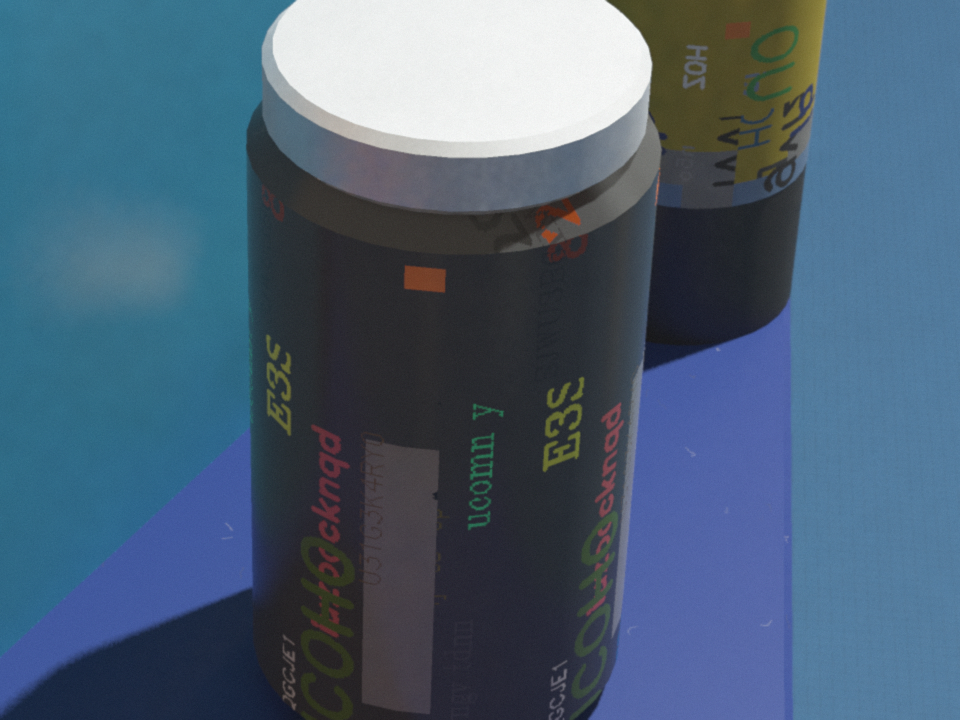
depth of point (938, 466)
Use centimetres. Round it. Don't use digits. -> one hundred ninety-five centimetres
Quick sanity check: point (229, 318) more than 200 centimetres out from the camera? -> no
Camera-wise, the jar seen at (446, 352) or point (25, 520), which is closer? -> the jar seen at (446, 352)
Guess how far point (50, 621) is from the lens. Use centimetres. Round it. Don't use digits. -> sixty centimetres
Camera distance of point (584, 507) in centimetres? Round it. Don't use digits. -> fifty-four centimetres
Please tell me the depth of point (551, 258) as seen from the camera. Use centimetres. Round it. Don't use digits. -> fifty centimetres
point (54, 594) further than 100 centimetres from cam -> no
